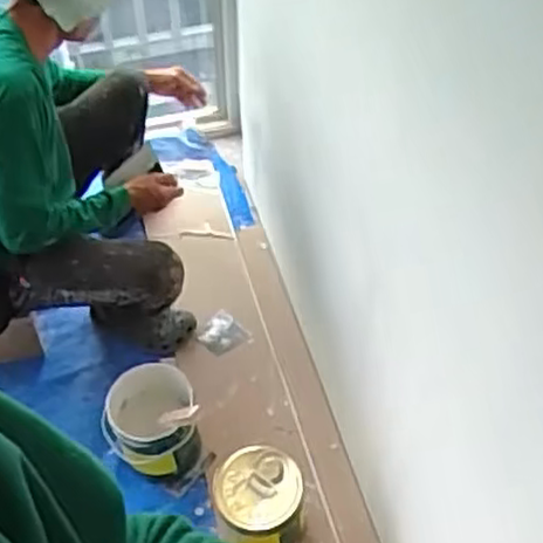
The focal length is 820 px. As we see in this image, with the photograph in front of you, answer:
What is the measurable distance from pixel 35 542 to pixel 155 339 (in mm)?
1573

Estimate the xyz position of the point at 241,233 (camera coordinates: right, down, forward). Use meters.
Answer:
(-0.075, -0.096, 2.036)

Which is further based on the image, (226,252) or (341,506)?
(226,252)

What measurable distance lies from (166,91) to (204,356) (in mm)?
631

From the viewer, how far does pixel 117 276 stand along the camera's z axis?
1.519 meters

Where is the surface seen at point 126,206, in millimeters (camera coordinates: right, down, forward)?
(-288, -130, 1624)

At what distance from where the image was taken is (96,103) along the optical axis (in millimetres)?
1723

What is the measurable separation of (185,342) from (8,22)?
0.806 metres

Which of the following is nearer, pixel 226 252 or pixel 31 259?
pixel 31 259

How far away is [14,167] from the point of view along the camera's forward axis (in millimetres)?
1404

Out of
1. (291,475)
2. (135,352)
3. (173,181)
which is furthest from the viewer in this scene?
(135,352)

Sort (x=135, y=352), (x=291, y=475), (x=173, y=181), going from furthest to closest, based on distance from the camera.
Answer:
(x=135, y=352)
(x=173, y=181)
(x=291, y=475)

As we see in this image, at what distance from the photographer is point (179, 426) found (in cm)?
152.9

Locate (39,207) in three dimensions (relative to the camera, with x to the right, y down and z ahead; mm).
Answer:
(-413, -114, 1451)

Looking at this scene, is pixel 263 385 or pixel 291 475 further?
pixel 263 385

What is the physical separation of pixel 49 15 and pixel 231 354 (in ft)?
2.725

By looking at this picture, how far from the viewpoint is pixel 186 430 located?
154.5 cm

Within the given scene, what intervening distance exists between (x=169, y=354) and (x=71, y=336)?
223 mm

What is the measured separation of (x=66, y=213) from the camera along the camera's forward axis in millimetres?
1551

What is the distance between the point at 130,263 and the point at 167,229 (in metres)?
0.556

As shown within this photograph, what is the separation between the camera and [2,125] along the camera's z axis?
4.453ft

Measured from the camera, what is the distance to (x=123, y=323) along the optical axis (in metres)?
1.883

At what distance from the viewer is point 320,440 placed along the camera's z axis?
170.6 cm
